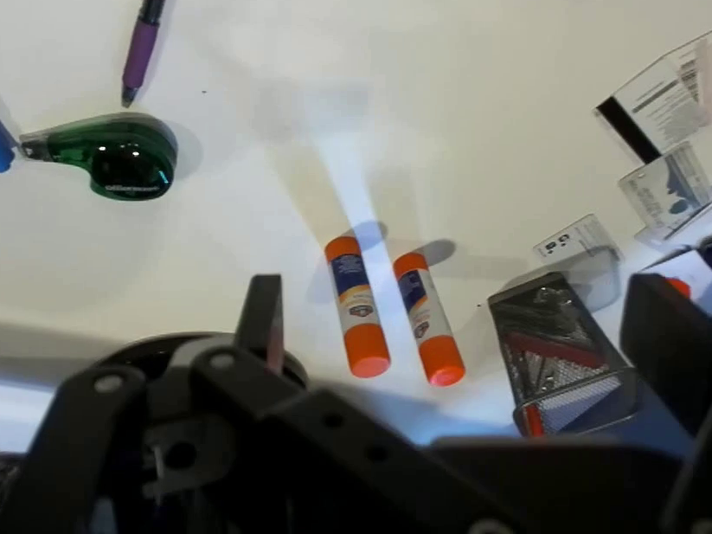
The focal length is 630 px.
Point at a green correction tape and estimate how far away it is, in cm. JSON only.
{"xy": [119, 145], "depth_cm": 35.7}
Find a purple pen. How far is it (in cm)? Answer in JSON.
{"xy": [138, 41], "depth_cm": 32.6}
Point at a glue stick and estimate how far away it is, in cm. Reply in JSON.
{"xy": [439, 353], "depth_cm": 43.9}
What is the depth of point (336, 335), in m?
0.551
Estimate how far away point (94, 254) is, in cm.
43.6
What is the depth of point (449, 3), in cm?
35.6
